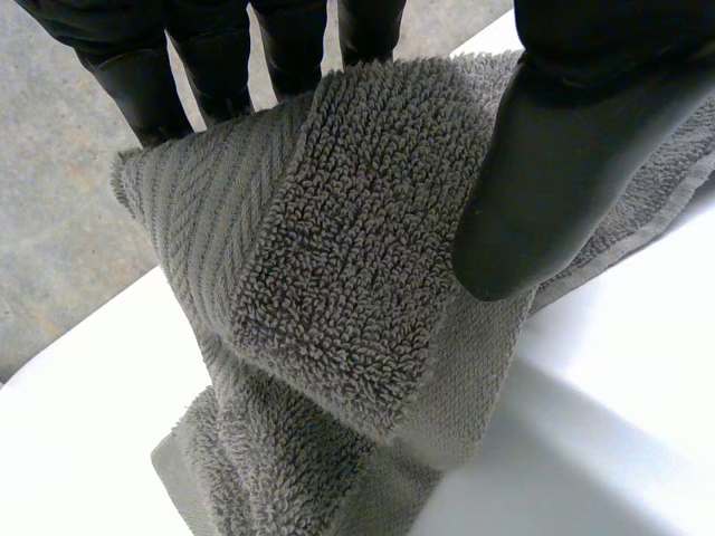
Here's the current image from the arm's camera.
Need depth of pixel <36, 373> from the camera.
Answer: I'd say 53.9 centimetres.
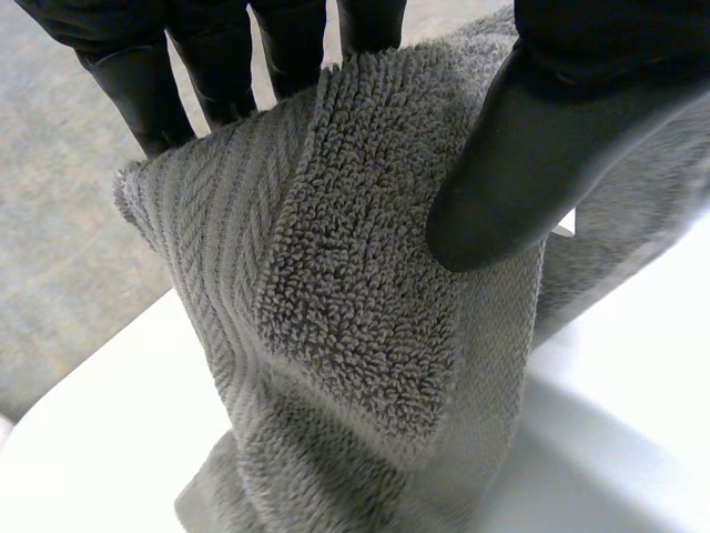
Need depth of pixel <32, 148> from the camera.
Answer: I'd say 54.3 centimetres.
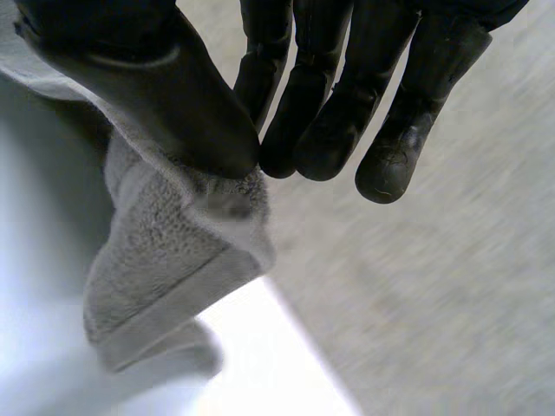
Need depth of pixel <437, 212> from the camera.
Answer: I'd say 55.0 centimetres.
